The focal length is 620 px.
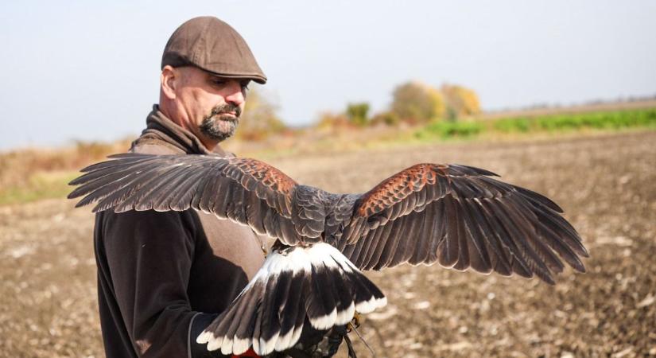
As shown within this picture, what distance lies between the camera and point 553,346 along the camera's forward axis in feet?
21.0

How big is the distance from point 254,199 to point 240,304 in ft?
1.44

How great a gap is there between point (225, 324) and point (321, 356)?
38 cm

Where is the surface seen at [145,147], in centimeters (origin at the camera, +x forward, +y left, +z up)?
(290, 85, 15)

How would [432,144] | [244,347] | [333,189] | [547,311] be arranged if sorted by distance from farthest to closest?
1. [432,144]
2. [333,189]
3. [547,311]
4. [244,347]

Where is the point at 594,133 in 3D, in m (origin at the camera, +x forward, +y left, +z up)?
(46.75, -19.98, 3.43)

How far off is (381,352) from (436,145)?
36.8m

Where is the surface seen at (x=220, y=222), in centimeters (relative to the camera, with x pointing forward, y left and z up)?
(278, 48, -19)

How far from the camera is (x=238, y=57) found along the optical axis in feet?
9.43

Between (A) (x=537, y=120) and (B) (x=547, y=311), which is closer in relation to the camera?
(B) (x=547, y=311)

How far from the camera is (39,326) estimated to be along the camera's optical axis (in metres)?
7.90

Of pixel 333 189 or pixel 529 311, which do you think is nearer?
pixel 529 311

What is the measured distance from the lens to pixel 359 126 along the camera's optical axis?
224ft

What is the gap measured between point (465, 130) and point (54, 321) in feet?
175

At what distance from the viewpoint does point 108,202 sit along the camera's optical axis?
2.30 m

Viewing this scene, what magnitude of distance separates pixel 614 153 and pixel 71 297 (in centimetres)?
2195

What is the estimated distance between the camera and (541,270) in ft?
8.51

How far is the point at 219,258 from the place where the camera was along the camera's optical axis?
8.91 ft

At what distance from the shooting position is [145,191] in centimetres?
237

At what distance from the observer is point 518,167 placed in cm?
2236

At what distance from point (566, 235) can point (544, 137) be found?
43.9 metres

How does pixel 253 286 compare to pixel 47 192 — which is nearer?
pixel 253 286

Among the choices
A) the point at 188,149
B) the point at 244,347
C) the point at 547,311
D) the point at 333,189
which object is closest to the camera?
the point at 244,347
